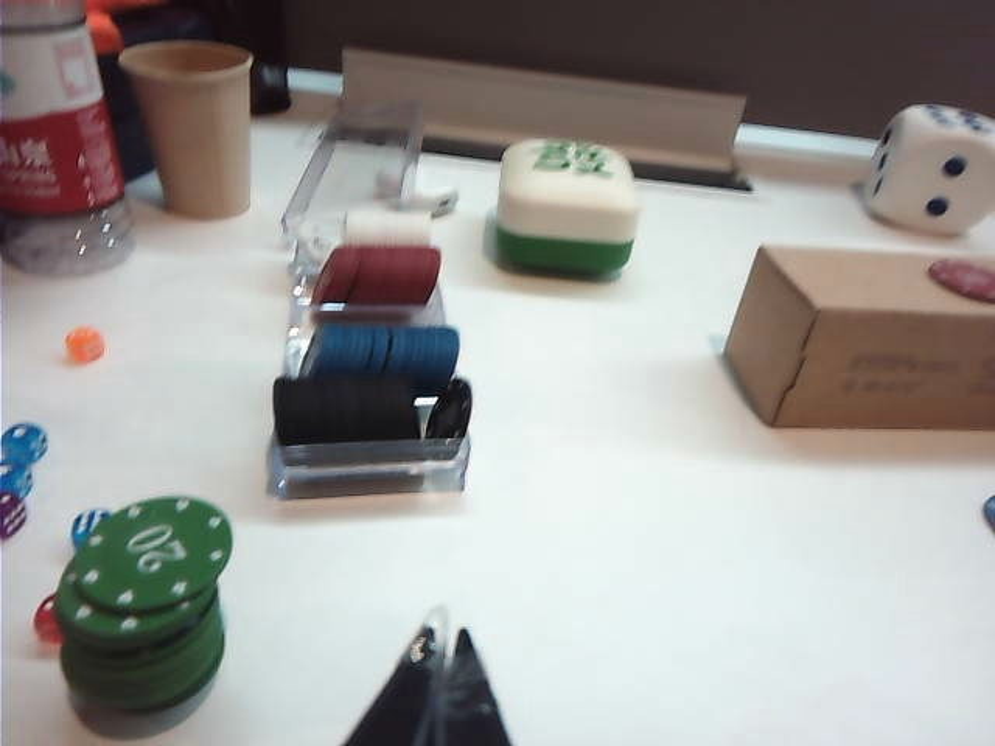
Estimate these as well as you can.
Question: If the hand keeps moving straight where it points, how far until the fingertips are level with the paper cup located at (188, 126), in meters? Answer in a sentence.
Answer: For the fingertips to be even with the paper cup located at (188, 126), the arm must advance 0.369 meters.

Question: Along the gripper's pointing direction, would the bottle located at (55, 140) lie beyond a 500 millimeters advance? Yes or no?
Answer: No

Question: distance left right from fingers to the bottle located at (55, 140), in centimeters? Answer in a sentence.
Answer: Laterally, the bottle located at (55, 140) lies away from the gripper tips by 21.5 centimeters left.

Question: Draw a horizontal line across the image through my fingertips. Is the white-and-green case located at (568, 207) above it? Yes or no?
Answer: Yes.

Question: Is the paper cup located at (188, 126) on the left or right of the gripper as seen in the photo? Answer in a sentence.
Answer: Relative to the gripper, the paper cup located at (188, 126) is on the left.

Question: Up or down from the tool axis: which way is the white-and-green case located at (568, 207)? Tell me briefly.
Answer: Move down.

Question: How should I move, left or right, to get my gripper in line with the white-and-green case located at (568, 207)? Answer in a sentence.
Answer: The lateral correction needed for the white-and-green case located at (568, 207) is to the right.

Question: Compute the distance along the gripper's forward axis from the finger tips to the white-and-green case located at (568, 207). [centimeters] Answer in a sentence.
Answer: Along where the gripper points, the separation between its tips and the white-and-green case located at (568, 207) is 34.4 centimeters.

